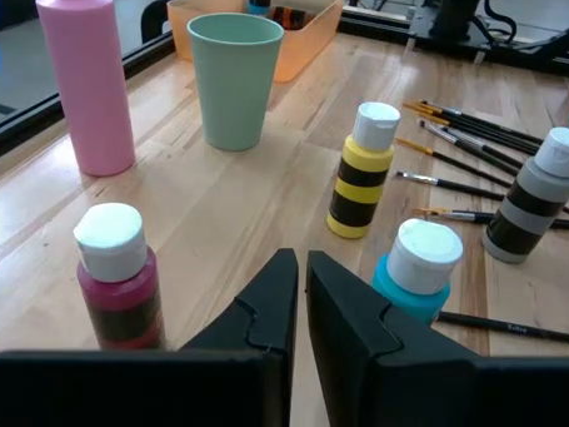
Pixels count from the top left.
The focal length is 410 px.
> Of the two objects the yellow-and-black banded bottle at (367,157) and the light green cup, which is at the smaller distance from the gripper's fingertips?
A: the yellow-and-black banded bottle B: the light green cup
A
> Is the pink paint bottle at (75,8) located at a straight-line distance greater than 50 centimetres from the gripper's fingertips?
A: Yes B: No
B
